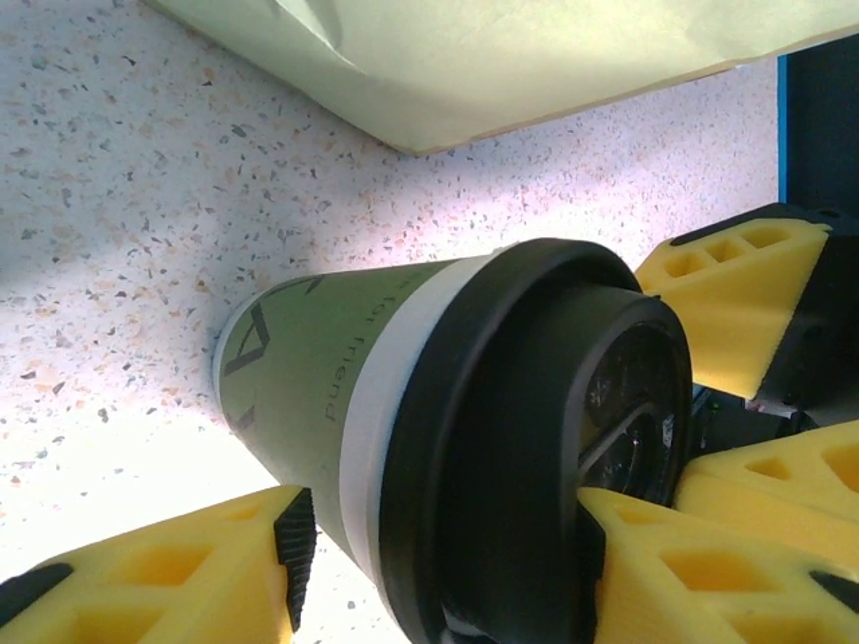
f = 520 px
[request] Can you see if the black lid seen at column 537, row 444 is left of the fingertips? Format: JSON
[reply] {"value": false}
